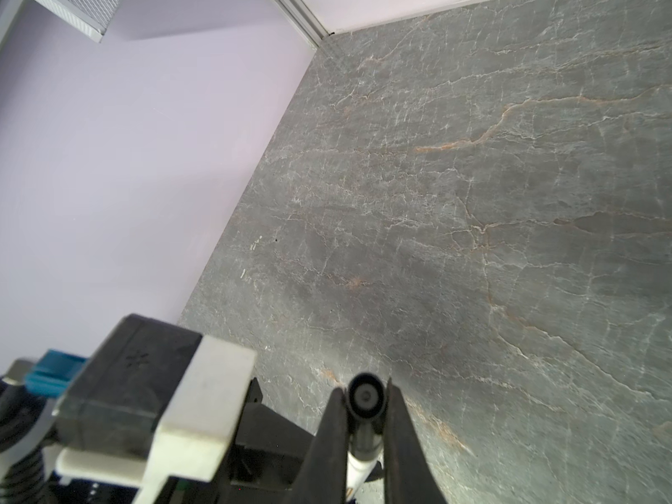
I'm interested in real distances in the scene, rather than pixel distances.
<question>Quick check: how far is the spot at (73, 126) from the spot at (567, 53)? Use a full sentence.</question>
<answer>Taking depth into account, the spot at (73, 126) and the spot at (567, 53) are 69.2 cm apart.</answer>
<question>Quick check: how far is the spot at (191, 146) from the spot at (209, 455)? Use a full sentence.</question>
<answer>Taking depth into account, the spot at (191, 146) and the spot at (209, 455) are 61.2 cm apart.</answer>
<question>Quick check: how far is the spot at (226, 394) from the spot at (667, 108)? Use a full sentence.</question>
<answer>Taking depth into account, the spot at (226, 394) and the spot at (667, 108) are 31.6 cm apart.</answer>
